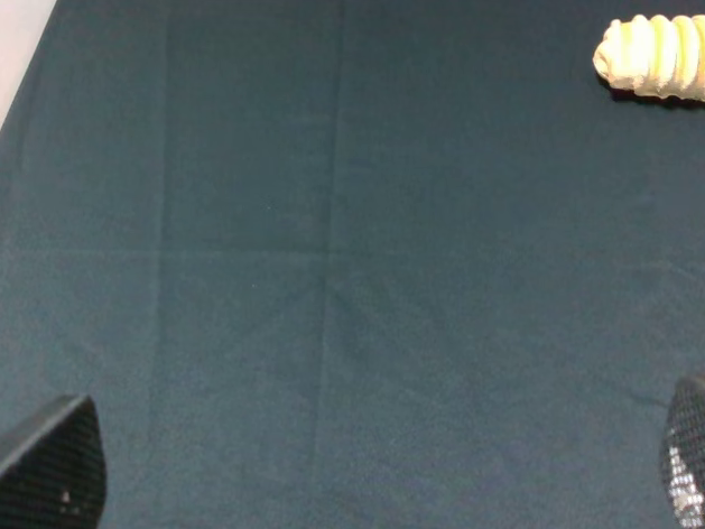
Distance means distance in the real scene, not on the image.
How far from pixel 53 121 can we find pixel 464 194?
0.277 meters

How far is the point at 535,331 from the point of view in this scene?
38.2 cm

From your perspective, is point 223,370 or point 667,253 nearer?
point 223,370

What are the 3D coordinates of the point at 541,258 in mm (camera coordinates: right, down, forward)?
(113, -4, 408)

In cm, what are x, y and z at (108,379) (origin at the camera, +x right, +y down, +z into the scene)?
(-12.9, 6.1, 36.3)

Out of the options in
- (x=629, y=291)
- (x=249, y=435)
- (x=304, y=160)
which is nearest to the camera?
(x=249, y=435)

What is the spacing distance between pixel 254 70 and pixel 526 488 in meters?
0.329

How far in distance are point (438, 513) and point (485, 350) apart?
0.091 meters

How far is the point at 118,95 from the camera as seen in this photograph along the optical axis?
47.2 centimetres

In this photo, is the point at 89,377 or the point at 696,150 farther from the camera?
the point at 696,150

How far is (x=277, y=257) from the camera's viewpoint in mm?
405

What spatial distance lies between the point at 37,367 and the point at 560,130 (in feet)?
1.160

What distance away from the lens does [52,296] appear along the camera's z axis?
0.389 metres

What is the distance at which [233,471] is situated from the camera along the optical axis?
0.339 metres

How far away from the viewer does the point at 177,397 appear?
358 millimetres

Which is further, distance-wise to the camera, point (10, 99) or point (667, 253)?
point (10, 99)

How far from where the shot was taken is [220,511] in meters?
0.329

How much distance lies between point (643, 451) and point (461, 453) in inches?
3.63

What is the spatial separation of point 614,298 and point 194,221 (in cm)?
25.2

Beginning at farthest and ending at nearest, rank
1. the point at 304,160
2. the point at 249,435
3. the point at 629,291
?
the point at 304,160 → the point at 629,291 → the point at 249,435

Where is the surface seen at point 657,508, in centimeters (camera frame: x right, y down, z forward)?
(14.7, 11.8, 33.4)

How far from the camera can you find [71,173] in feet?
1.429

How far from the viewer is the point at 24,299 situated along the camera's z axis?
0.387 m
